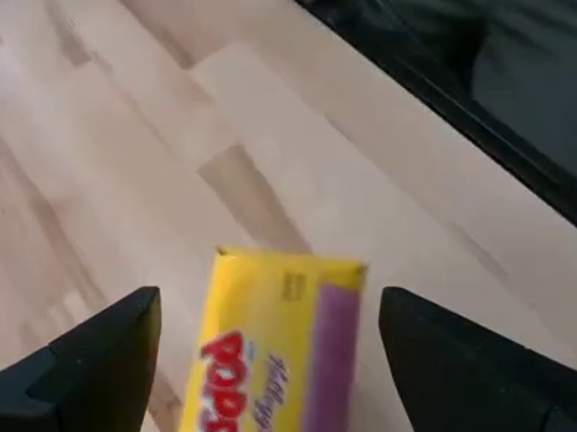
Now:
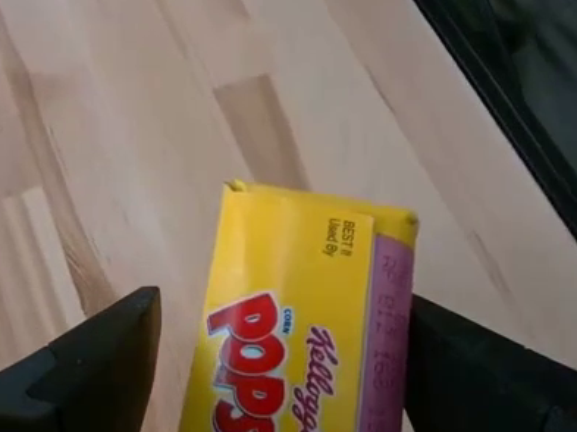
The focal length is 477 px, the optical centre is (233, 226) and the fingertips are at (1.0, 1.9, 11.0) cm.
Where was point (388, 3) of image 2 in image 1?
[330, 55]
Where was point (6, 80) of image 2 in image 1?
[30, 210]
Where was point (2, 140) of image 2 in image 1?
[37, 260]
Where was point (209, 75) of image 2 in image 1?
[190, 158]
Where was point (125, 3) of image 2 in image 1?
[109, 120]
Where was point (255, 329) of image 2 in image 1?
[229, 356]
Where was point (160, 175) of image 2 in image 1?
[169, 252]
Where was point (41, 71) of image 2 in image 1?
[57, 195]
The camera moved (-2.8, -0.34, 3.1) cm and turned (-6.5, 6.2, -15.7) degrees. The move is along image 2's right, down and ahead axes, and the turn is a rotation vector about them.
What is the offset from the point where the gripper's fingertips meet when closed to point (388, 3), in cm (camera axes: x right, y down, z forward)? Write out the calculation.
In image 1: (330, 55)
Lens distortion: small
Without the rotation = (330, 55) rotated by (6.5, -6.2, 15.7) degrees = (332, 23)
Disparity in x = 332 − 388 = -56 px
Pixels from centre = 332 − 233 = 99 px
Depth = (focal length × move right − pixels from centre × move ahead) ÷ disparity = (477 × (-2.8) − 99 × 3.1) ÷ (-56) = (-1335.6 − 306.9) ÷ (-56) = -1642.5 ÷ (-56) = 29.3 cm
Right of the camera ≈ 9.6 cm
Down from the camera ≈ -13.8 cm
Offset = (right, down, depth) − fingertips = (9.6, -13.8, 29.3) − (1.0, 1.9, 11.0) = (8.6, -15.7, 18.3) cm
Between the fingers? no
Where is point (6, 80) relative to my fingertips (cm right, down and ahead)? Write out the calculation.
In image 1: (30, 210)
Lens distortion: small
Without the rotation = (30, 210) rotated by (6.5, -6.2, 15.7) degrees = (-17, 88)
Disparity in x = -17 − 6 = -23 px
Pixels from centre = -17 − 233 = -250 px
Depth = (focal length × move right − pixels from centre × move ahead) ÷ disparity = (477 × (-2.8) − (-250) × 3.1) ÷ (-23) = (-1335.6 − (-775)) ÷ (-23) = -560.6 ÷ (-23) = 24.4 cm
Right of the camera = (x − centre x) × depth ÷ focal length = (6 − 233) × 24.4 ÷ 477 = -11.6 cm
Down from the camera = (y − centre y) × depth ÷ focal length = (80 − 226) × 24.4 ÷ 477 = -7.5 cm
Offset = (right, down, depth) − fingertips = (-11.6, -7.5, 24.4) − (1.0, 1.9, 11.0) = (-12.6, -9.4, 13.4) cm
Between the fingers? no
